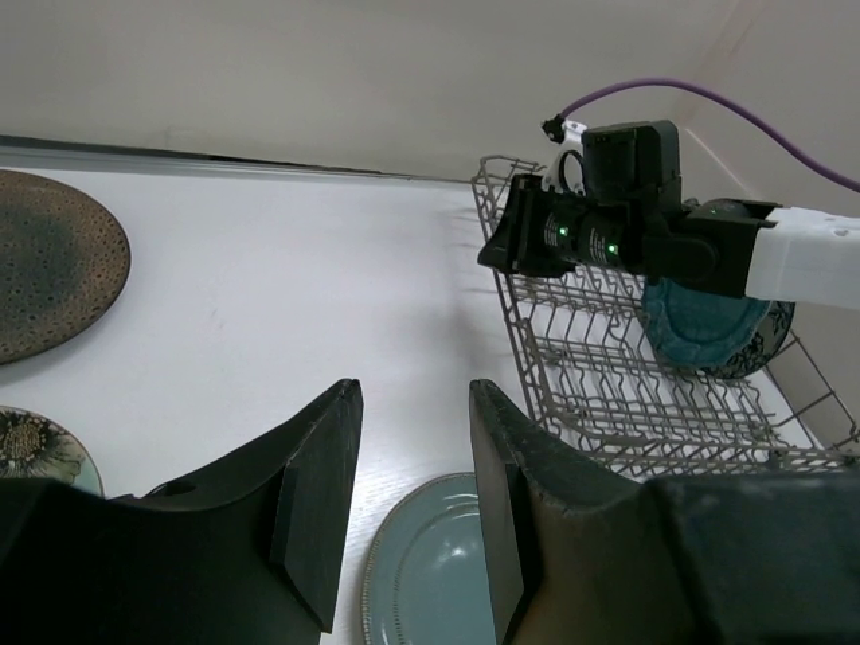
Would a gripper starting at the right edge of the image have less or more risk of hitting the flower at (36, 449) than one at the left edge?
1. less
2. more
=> 1.
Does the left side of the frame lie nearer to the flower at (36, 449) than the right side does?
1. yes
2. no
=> 1.
